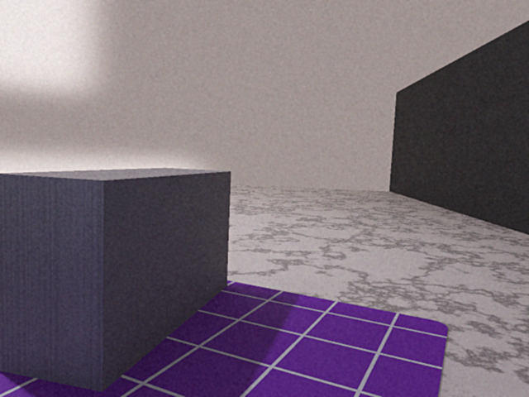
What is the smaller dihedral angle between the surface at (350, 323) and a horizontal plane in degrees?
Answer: roughly 0°
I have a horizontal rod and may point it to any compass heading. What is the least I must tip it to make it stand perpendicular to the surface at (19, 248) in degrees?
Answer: roughly 0°
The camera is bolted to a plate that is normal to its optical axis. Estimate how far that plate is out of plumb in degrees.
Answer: roughly 6°
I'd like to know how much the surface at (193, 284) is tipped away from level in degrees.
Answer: roughly 90°
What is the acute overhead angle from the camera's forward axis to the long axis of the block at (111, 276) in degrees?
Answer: roughly 14°
